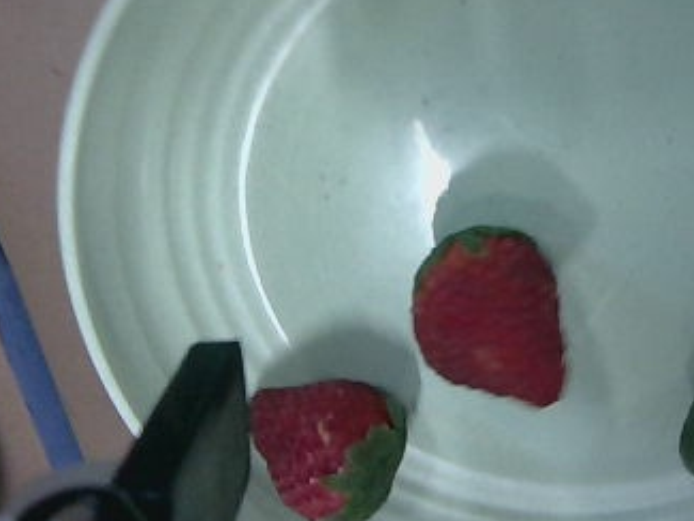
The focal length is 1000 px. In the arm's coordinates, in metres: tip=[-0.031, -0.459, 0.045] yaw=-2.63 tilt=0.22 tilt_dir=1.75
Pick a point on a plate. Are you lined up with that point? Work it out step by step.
Plate: pixel (622, 1)
Where the gripper would land: (550, 212)
Error right in the picture ≈ 0.013 m
Error up in the picture ≈ 0.045 m
Picture right, in the arm's axes = (cos(yaw), sin(yaw)) = (cos(-2.63), sin(-2.63)) = (-0.872, -0.490)
Picture up, in the arm's axes = (-sin(yaw), cos(yaw)) = (0.490, -0.872)
Move = error right × picture right + error up × picture up = 0.013 × (-0.872, -0.490) + 0.045 × (0.490, -0.872) = (0.011, -0.046) m
New position = tip + move = (-0.031, -0.459) + (0.011, -0.046) = (-0.020, -0.505) m
Distance to move = √(0.011² + (-0.046)²) = 0.047 m
Lined up (within 0.02 m)? 0.047 ≥ 0.02, so no
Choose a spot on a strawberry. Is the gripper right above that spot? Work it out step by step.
Strawberry: pixel (485, 289)
Where the gripper would land: (550, 212)
Error right in the picture ≈ -0.013 m
Error up in the picture ≈ -0.010 m
Picture right, in the arm's axes = (cos(yaw), sin(yaw)) = (cos(-2.63), sin(-2.63)) = (-0.872, -0.490)
Picture up, in the arm's axes = (-sin(yaw), cos(yaw)) = (0.490, -0.872)
Move = error right × picture right + error up × picture up = -0.013 × (-0.872, -0.490) + (-0.010) × (0.490, -0.872) = (0.006, 0.015) m
New position = tip + move = (-0.031, -0.459) + (0.006, 0.015) = (-0.025, -0.444) m
Distance to move = √(0.006² + 0.015²) = 0.016 m
Lined up (within 0.02 m)? 0.016 < 0.02, so yes
